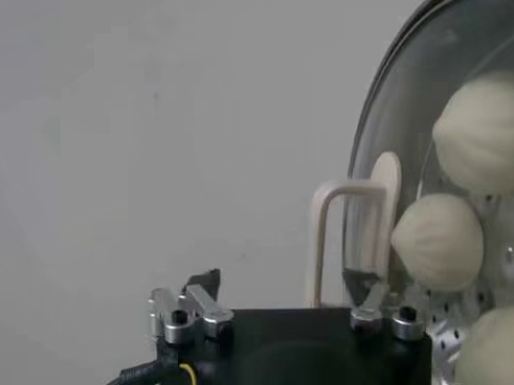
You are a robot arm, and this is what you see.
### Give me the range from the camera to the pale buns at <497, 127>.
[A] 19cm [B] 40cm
A

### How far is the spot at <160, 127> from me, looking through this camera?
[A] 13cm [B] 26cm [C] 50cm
C

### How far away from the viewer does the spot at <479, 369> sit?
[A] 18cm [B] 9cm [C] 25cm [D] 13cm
A

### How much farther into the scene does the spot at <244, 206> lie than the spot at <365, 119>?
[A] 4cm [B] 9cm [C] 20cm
C

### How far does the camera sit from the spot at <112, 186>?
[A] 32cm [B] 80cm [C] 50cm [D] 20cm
C

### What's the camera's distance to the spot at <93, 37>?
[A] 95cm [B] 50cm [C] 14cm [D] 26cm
B

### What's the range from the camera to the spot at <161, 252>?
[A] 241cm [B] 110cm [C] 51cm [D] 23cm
C

